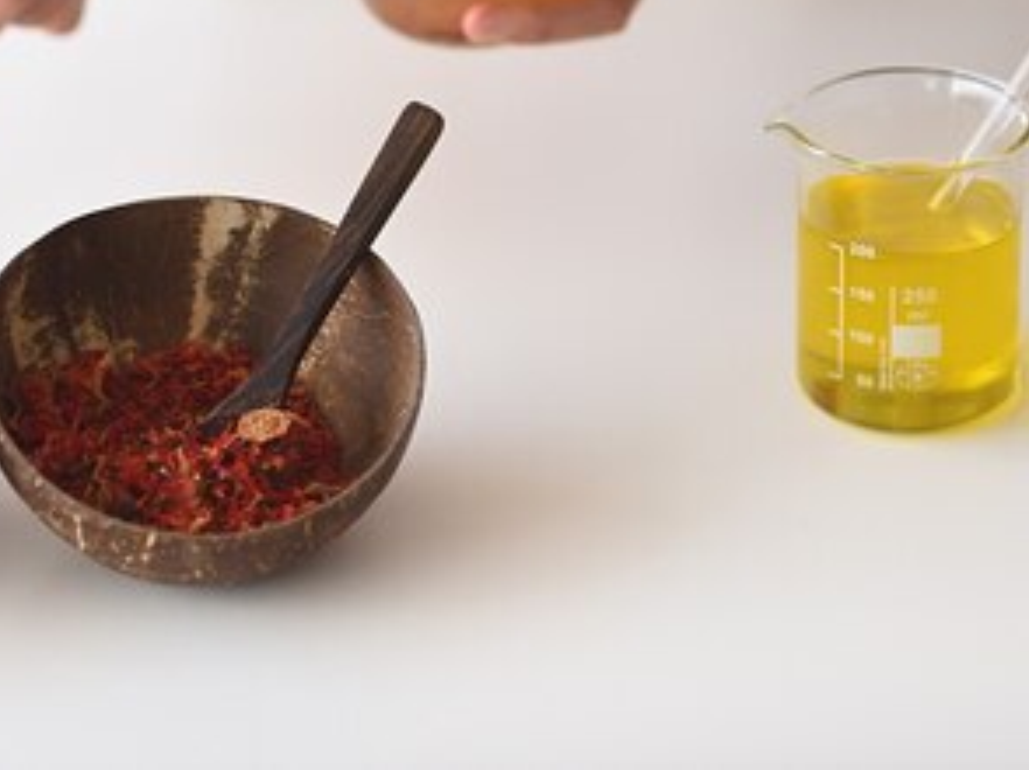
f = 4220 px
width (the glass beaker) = 0.07 meters
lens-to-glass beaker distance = 1.26 meters
